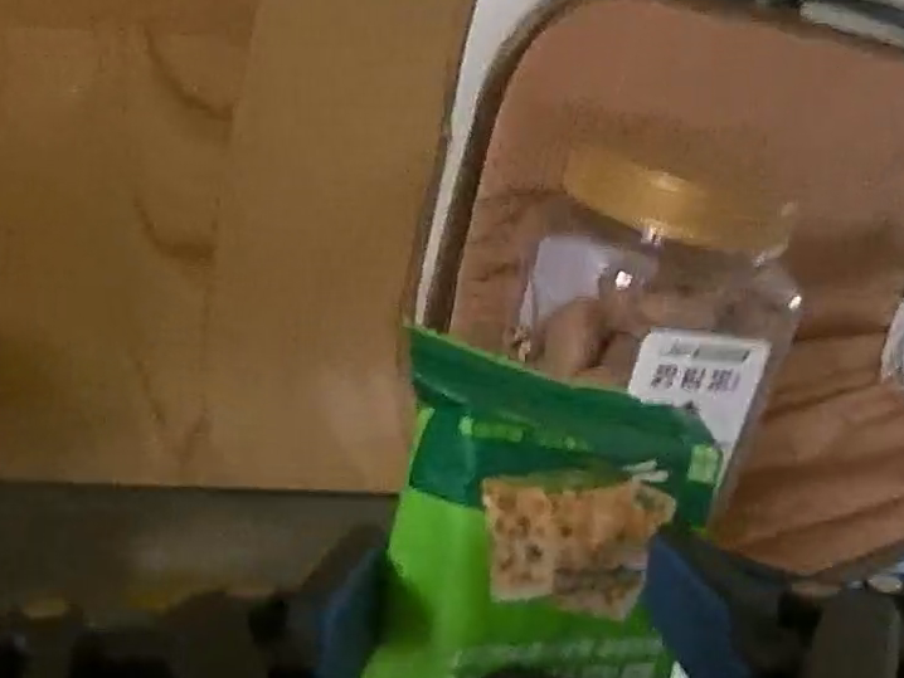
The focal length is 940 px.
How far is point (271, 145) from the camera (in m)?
0.33
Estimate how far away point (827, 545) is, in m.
0.42
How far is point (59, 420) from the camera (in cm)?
32.4
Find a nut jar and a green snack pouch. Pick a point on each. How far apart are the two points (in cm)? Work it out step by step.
Nut jar: at (660, 288), depth ≈ 32.6 cm
Green snack pouch: at (542, 487), depth ≈ 15.4 cm
Difference across the image ≈ 5.9 cm
Depth difference = 32.6 - 15.4 = 17.2 cm
Straight-line distance = √(difference across the image² + depth difference²) = √(5.9² + 17.2²) = 18.2 cm
